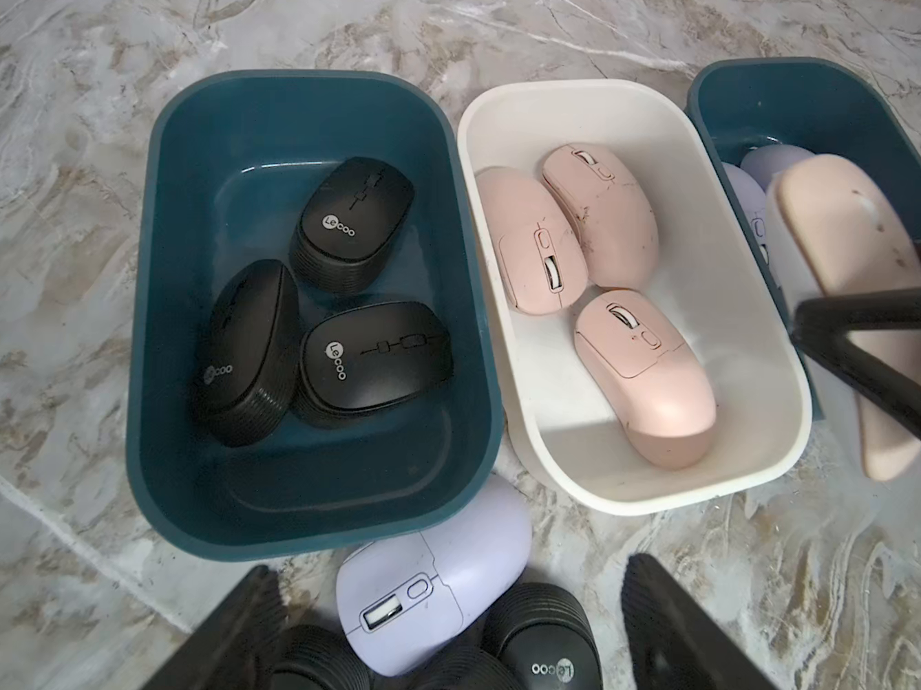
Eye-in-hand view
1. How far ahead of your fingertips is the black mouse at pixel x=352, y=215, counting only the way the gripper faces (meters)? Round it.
About 0.22 m, forward only.
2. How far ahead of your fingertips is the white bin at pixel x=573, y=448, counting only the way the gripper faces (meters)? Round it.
About 0.16 m, forward only.
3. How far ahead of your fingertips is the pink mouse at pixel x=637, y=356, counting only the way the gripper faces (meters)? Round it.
About 0.17 m, forward only.
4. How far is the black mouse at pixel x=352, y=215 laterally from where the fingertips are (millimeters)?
That's 55 mm to the left.
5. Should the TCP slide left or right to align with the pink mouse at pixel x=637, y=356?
My answer: right.
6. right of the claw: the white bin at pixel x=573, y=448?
yes
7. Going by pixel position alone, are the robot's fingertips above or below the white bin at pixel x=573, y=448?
In the shot, the robot's fingertips are below the white bin at pixel x=573, y=448.
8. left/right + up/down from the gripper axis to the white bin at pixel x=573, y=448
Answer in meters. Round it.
Aligning the claw with the white bin at pixel x=573, y=448 in the gripper's own frame takes 0.08 m to the right and 0.10 m down.
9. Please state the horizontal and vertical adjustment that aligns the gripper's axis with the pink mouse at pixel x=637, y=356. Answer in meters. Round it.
Move the gripper 0.11 m to the right and 0.05 m down.
